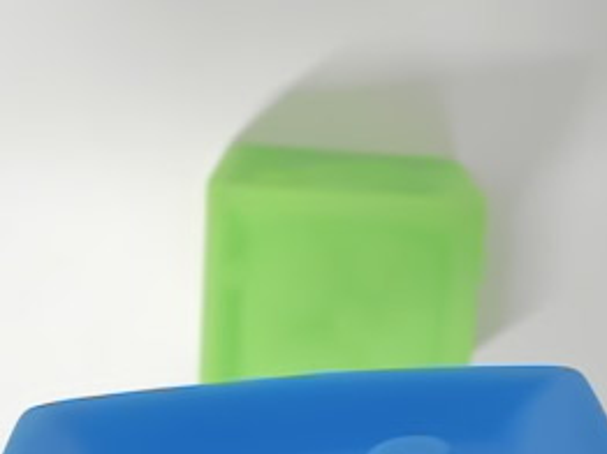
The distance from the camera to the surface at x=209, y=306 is 0.227 m.
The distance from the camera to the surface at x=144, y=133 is 0.272 m.
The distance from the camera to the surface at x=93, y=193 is 0.275 m.
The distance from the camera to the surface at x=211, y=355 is 0.228 m.
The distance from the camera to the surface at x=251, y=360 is 0.228 m.
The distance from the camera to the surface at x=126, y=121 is 0.271 m.
